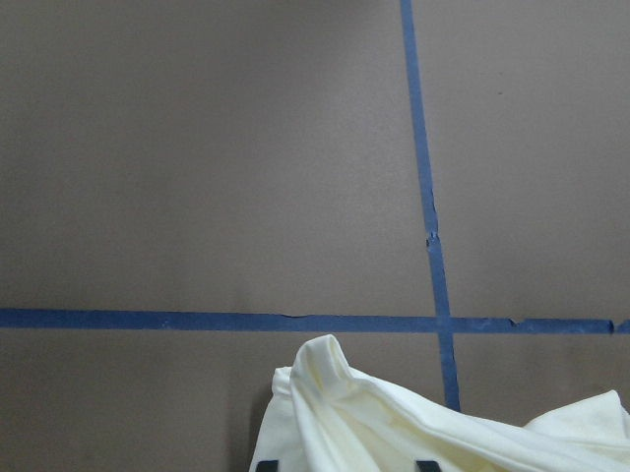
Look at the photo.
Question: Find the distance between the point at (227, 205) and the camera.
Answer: 28.6 cm.

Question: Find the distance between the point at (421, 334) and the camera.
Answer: 28.5 cm.

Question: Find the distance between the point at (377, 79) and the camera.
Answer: 35.6 cm.

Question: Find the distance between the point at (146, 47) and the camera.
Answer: 31.8 cm.

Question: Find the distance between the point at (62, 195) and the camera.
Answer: 26.8 cm.

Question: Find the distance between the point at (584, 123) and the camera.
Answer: 39.1 cm.

